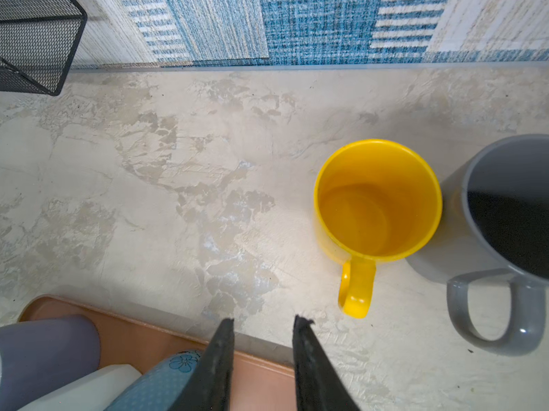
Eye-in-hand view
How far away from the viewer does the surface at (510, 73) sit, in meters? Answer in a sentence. From the lens, the surface at (510, 73) is about 0.274 m away.
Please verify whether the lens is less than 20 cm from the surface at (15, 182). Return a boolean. false
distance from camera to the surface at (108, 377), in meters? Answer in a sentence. The z-distance from the camera to the surface at (108, 377) is 0.216 m.
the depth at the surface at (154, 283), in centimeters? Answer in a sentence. The z-distance from the camera to the surface at (154, 283) is 27.0 cm.
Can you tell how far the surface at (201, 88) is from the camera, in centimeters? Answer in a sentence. From where the picture was taken, the surface at (201, 88) is about 34.2 cm away.
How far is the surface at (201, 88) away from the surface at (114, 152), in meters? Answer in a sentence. Measured in 3D, the distance from the surface at (201, 88) to the surface at (114, 152) is 0.159 m.
